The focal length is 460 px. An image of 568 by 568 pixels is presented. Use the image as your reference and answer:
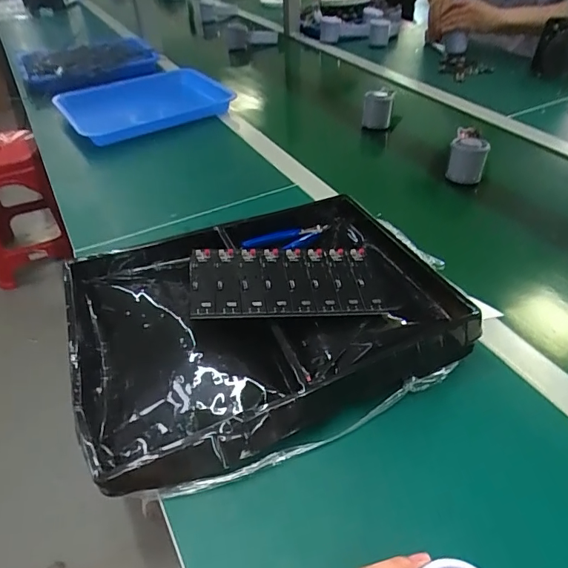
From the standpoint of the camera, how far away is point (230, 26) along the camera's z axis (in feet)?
4.668

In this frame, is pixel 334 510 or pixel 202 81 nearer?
pixel 334 510

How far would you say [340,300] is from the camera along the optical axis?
47.5cm

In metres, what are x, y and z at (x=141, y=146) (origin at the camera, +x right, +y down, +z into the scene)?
(-0.260, -0.250, 0.834)

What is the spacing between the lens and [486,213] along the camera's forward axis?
114.0 cm

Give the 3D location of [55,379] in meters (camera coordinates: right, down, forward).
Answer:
(-0.905, 0.378, 1.820)

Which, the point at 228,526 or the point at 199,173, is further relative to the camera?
the point at 199,173

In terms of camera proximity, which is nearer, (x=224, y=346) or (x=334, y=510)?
(x=334, y=510)

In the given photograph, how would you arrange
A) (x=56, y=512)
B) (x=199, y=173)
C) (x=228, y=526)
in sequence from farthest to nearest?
(x=56, y=512)
(x=199, y=173)
(x=228, y=526)

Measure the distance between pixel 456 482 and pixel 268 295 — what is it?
236 mm

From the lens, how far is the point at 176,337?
46.9cm

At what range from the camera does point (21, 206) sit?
191.0 centimetres

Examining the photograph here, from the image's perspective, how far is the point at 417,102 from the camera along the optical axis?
100.8 centimetres

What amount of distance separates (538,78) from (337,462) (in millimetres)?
1102

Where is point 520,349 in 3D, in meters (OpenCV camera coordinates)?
(0.248, 0.069, 0.479)

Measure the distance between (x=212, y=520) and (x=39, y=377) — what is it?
1.744m

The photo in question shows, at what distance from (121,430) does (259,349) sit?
143mm

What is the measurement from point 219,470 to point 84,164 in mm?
664

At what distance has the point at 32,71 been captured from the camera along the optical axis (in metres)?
1.196

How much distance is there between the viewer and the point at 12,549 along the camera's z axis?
67.86 inches

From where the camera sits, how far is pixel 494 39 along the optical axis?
4.148 ft

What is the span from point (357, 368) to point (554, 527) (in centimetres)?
18.9

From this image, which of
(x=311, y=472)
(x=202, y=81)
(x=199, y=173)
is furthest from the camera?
(x=202, y=81)
